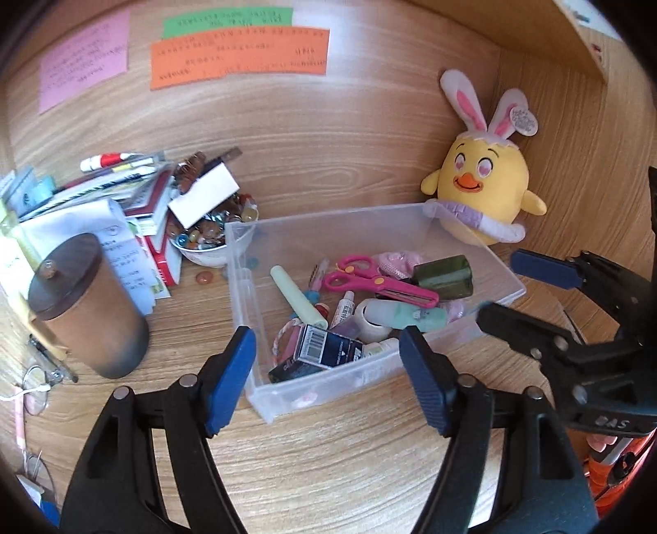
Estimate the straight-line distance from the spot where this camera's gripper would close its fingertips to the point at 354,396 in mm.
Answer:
98

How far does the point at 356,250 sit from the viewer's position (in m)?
0.30

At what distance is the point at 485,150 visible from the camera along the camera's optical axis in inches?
10.82

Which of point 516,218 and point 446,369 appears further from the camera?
point 516,218

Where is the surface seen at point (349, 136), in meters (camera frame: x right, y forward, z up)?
(0.028, 0.312, 0.177)

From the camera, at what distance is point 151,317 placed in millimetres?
222

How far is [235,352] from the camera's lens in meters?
0.09

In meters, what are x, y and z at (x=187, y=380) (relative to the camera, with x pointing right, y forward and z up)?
(-0.049, 0.071, -0.040)

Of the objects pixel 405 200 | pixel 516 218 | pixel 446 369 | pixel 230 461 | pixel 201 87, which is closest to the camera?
pixel 446 369

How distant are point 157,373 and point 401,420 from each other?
0.727ft

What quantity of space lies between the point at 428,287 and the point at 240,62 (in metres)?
0.31

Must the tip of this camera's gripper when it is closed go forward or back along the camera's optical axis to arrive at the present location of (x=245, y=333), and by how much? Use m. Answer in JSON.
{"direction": "back", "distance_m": 0.026}

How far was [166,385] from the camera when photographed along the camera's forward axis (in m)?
0.17

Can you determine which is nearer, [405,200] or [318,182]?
[318,182]

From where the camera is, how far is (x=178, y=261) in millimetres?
260

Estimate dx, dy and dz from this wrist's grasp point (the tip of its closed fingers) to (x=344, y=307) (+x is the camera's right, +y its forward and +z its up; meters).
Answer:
(0.015, 0.102, -0.004)

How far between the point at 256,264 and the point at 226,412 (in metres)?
0.20

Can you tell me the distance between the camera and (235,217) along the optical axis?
260 millimetres

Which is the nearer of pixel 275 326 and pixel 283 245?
pixel 275 326

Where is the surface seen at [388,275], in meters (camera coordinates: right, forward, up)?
(0.065, 0.269, -0.010)

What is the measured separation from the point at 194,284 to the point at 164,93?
0.23 m

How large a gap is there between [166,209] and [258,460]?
0.25 metres

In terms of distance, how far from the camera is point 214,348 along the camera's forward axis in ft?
0.69

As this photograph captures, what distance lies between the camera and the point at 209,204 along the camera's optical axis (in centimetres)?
23.1

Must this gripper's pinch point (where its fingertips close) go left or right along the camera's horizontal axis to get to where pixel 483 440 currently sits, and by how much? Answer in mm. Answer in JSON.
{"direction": "right", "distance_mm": 41}

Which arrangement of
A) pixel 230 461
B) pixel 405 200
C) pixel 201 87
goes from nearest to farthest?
pixel 230 461 < pixel 201 87 < pixel 405 200

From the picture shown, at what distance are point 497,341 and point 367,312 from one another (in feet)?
0.55
